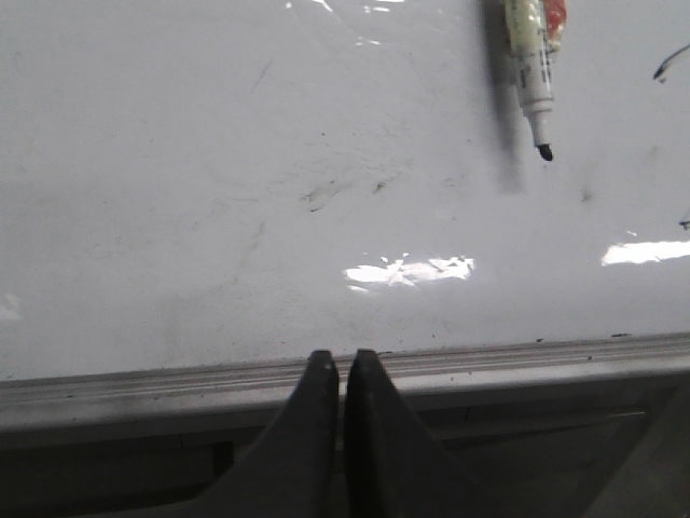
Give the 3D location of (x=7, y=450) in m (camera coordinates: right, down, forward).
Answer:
(-0.132, 0.083, 0.209)

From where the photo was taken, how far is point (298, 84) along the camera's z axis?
226 mm

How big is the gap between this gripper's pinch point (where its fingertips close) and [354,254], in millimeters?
119

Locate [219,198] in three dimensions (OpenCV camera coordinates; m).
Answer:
(-0.053, -0.016, 0.222)

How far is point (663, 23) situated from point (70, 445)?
12.71 inches

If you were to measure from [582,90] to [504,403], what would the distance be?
0.491 feet

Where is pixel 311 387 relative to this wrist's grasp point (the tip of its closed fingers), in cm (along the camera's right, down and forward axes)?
(-0.6, -0.7, -2.4)

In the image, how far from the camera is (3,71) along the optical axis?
206mm

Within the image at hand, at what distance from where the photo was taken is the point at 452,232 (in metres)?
0.24

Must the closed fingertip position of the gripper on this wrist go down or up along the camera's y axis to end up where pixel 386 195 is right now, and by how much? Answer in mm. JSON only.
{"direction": "up", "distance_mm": 51}

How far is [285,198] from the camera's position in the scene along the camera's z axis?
227mm

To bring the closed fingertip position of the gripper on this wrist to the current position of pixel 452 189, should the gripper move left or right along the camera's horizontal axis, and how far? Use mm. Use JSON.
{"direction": "right", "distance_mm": 48}

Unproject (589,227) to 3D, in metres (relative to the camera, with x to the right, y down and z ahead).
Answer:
(0.114, -0.005, 0.251)

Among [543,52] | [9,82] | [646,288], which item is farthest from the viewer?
[646,288]

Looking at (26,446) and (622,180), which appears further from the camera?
(622,180)

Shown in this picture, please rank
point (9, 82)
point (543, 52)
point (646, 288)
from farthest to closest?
1. point (646, 288)
2. point (543, 52)
3. point (9, 82)

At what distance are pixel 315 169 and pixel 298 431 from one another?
16.0 cm

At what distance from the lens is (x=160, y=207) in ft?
0.72

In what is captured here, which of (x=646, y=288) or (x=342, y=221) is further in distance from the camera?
(x=646, y=288)

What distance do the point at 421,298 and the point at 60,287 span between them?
0.491 ft

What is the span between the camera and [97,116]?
213mm

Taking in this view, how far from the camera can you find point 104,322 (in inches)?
8.54

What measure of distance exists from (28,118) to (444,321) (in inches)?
7.50

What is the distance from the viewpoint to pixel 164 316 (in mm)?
220

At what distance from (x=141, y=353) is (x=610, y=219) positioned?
0.717ft

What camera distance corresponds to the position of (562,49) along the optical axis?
0.25 meters

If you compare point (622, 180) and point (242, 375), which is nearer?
point (242, 375)
